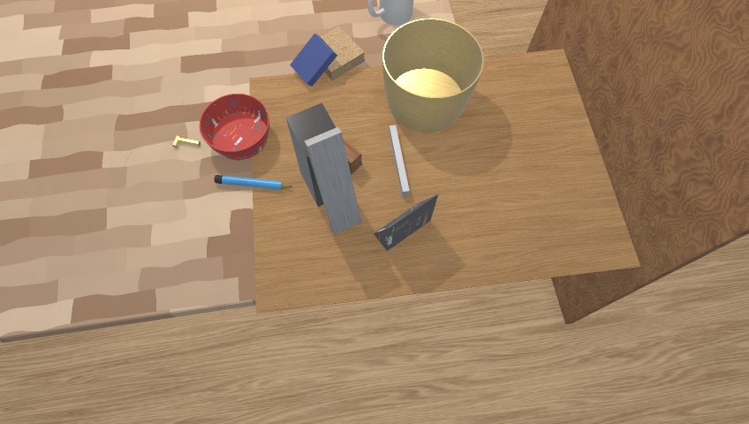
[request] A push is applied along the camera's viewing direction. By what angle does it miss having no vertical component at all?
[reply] Approximately 66 deg
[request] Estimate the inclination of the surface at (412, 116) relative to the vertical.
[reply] Approximately 7 deg
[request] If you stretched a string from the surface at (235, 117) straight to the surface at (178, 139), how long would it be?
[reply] Approximately 101 millimeters
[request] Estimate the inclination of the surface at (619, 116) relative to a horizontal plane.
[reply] Approximately 90 deg
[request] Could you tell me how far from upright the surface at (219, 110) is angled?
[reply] Approximately 13 deg
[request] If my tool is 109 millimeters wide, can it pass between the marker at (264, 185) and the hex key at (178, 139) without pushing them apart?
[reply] No
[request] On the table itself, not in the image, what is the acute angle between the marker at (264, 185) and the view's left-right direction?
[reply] Approximately 6 deg
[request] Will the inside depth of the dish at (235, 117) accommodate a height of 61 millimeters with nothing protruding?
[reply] No
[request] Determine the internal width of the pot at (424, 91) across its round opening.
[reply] Approximately 155 millimeters
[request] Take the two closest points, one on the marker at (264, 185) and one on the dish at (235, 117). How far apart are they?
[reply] Approximately 31 millimeters
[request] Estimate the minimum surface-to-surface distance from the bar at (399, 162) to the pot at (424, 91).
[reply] Approximately 14 millimeters
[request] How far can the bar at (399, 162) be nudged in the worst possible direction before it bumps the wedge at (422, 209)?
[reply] Approximately 19 millimeters
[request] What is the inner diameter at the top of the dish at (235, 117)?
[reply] Approximately 110 millimeters
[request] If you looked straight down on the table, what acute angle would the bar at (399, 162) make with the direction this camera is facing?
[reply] Approximately 11 deg
